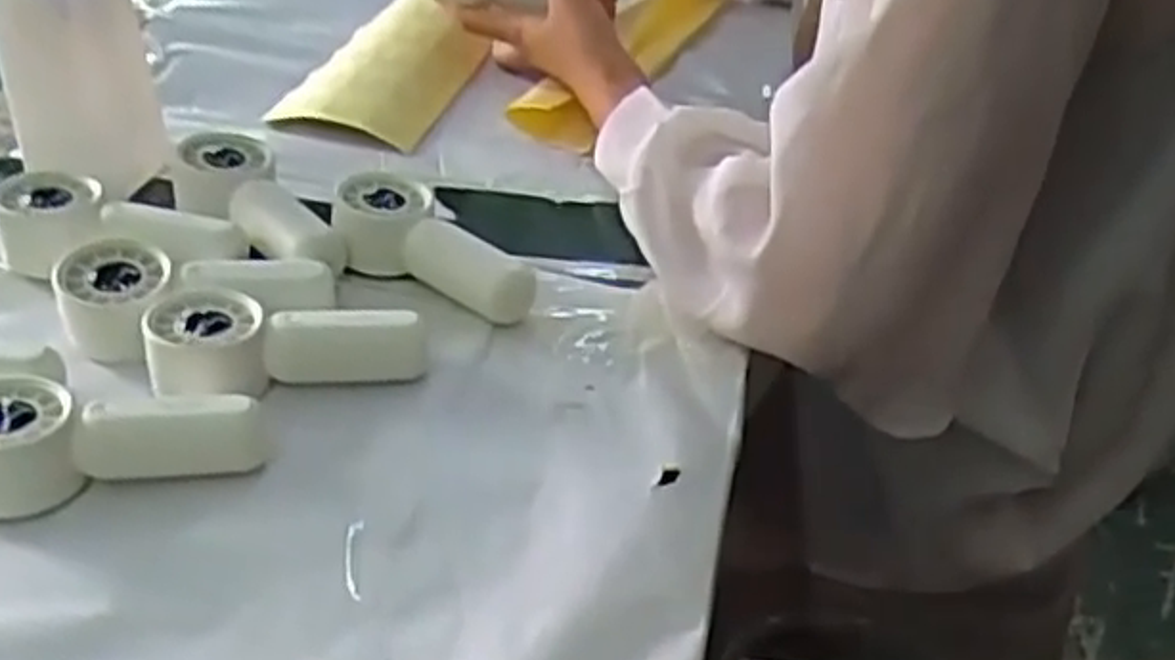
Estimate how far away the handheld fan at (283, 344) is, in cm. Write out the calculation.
Edges: (142, 341), (426, 341)
True size ≈ 12.1 cm
Apparent size = 426 − 142 = 284 px
Focal length ≈ 1190 px
Depth = focal length × true size / apparent size = 1190 × 12.1 / 284 = 50.7 cm
